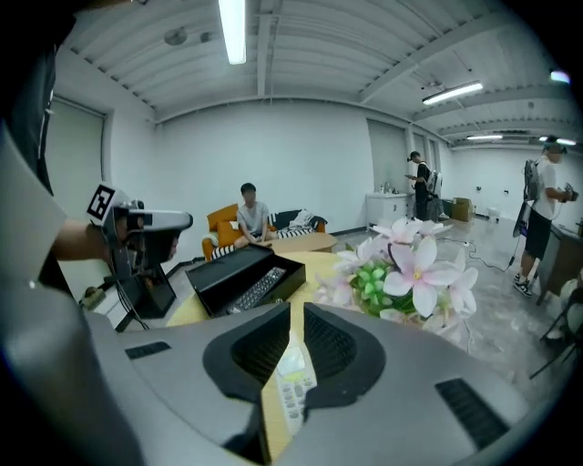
I want to know how far the container located at (x=240, y=272) is from the camera.
(a) 0.21 m (b) 0.55 m (c) 0.34 m
=> (c)
Does the point at (x=206, y=118) or the point at (x=397, y=178) sit farther from the camera?
(a) the point at (x=397, y=178) (b) the point at (x=206, y=118)
=> (a)
Estimate the camera's range to the point at (x=358, y=196).
(a) 11.00 m (b) 2.65 m (c) 5.40 m (d) 22.42 m
=> (b)
